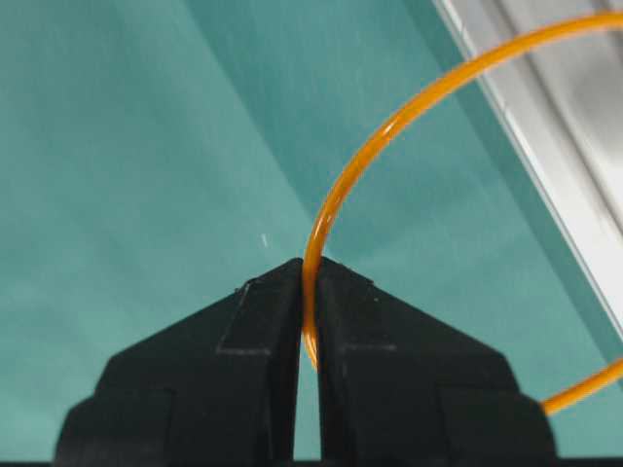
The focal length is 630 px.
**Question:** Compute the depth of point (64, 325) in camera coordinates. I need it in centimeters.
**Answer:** Point (64, 325) sits about 29.9 centimeters away.

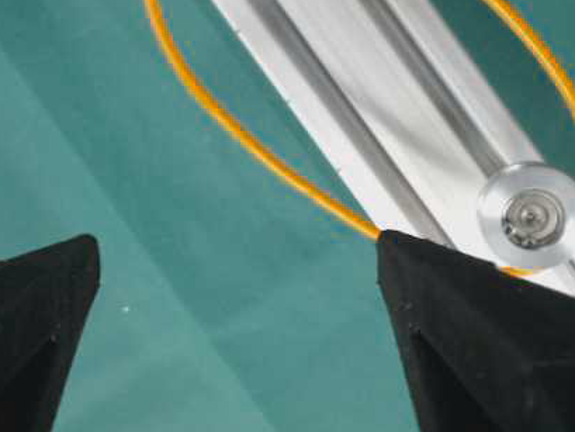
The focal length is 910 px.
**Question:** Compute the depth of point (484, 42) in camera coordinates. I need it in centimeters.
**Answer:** Point (484, 42) sits about 32.8 centimeters away.

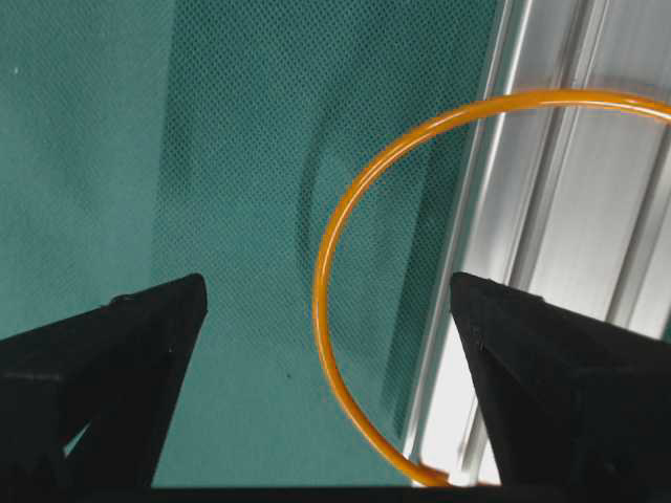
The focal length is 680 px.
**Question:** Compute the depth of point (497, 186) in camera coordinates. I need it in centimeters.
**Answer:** Point (497, 186) sits about 18.1 centimeters away.

